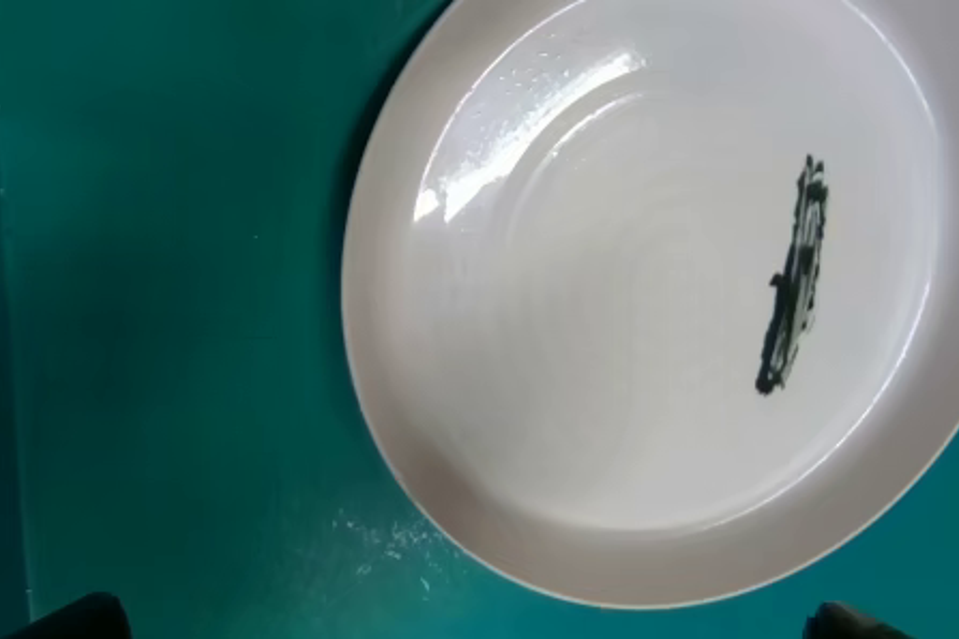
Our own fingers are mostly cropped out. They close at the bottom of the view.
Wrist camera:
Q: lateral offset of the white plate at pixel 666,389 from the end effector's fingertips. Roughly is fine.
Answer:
Right by 58 mm.
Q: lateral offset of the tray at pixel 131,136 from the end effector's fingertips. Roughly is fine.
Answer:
Left by 78 mm.
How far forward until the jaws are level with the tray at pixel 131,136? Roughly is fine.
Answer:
102 mm.
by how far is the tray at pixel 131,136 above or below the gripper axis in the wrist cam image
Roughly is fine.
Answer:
Up by 54 mm.
